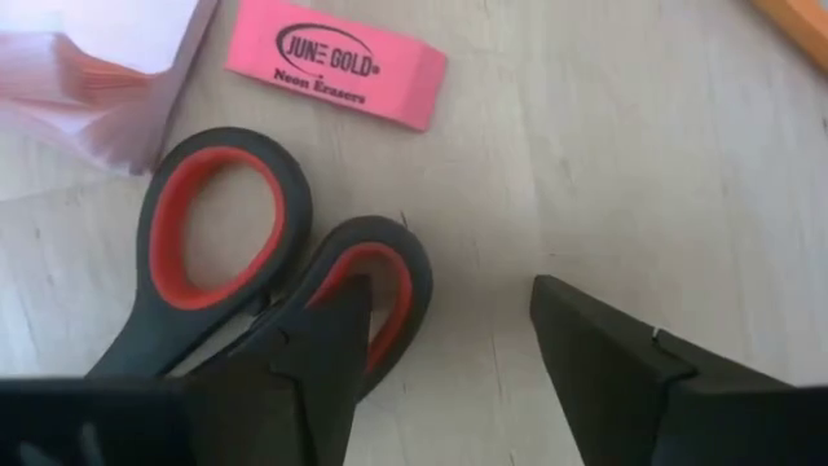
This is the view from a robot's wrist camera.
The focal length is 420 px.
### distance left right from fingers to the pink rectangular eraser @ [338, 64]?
That's 2.6 cm to the left.

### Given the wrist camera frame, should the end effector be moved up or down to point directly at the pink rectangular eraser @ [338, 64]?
Move the hand up.

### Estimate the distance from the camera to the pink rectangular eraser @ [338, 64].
It's 8.5 cm away.

